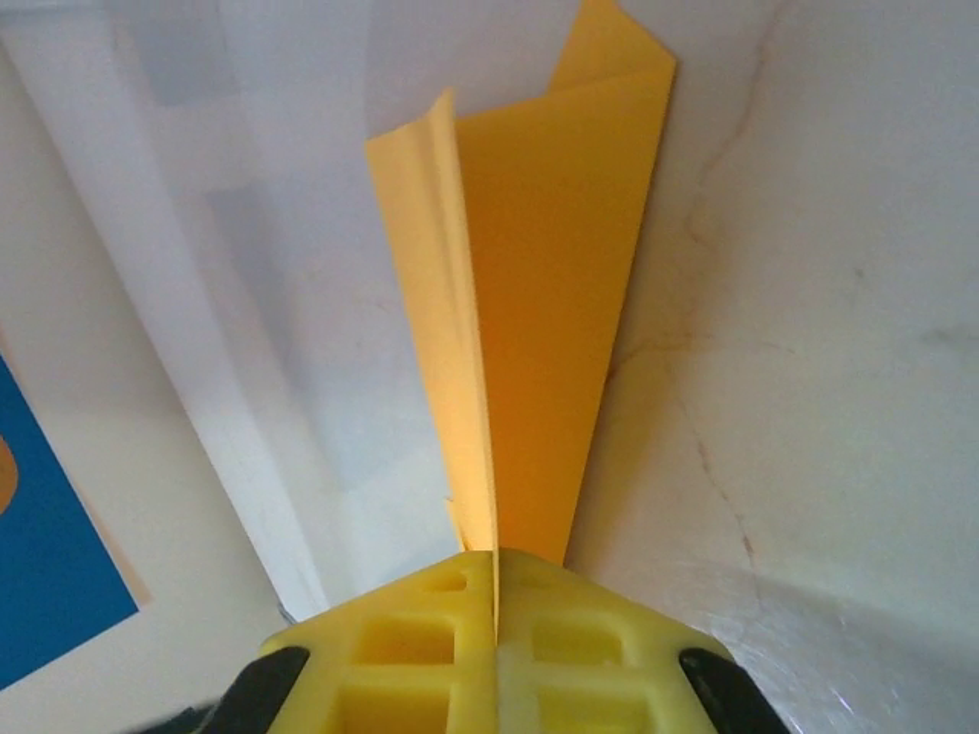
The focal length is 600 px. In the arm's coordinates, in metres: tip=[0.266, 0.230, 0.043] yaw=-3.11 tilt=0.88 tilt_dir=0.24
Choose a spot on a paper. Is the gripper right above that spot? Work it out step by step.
Paper: pixel (511, 205)
Spot straight below the gripper: (628, 484)
Gap right in the image ≈ -0.024 m
Gap up in the image ≈ 0.048 m
Image right, in the arm's axes = (cos(yaw), sin(yaw)) = (cos(-3.11), sin(-3.11)) = (-1.000, -0.032)
Image up, in the arm's axes = (-sin(yaw), cos(yaw)) = (0.032, -1.000)
Move = gap right × image right + gap up × image up = -0.024 × (-1.000, -0.032) + 0.048 × (0.032, -1.000) = (0.026, -0.047) m
Goal = tip + move = (0.266, 0.230) + (0.026, -0.047) = (0.292, 0.183) m
Distance to move = √(0.026² + (-0.047)²) = 0.054 m
Lined up (within 0.02 m)? 0.054 ≥ 0.02, so no
